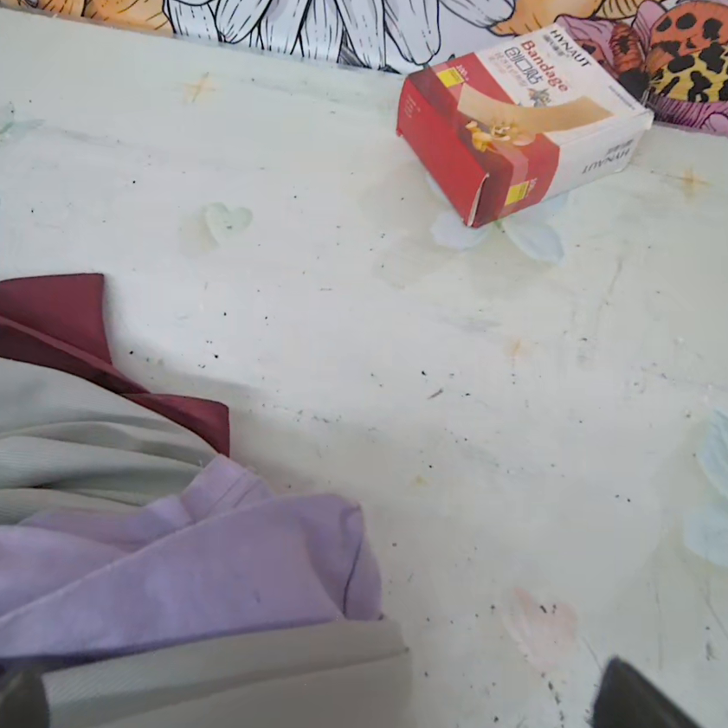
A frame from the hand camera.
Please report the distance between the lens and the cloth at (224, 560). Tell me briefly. Maybe 17.2 cm.
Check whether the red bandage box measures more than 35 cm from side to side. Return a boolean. False
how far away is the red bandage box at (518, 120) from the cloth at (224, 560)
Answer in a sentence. They're about 33.5 cm apart.
